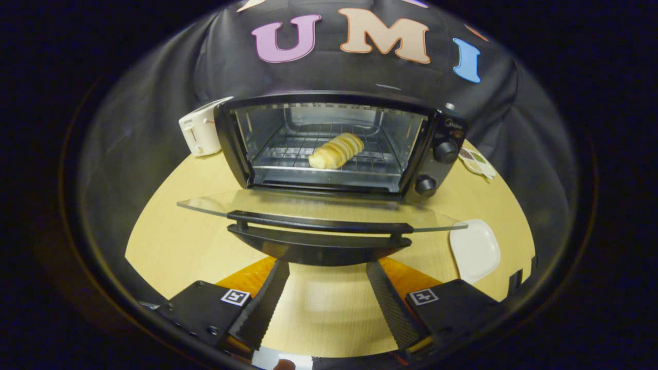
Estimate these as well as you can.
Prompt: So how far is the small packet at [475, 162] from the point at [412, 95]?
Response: About 387mm.

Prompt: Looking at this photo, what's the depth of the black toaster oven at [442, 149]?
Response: I'd say 181mm.

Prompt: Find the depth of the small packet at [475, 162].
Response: The camera is 403mm from the small packet at [475, 162].

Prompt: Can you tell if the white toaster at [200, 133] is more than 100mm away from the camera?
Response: Yes

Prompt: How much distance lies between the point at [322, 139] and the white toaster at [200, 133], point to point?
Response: Just about 353mm.

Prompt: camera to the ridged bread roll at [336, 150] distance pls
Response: Estimated at 245mm.

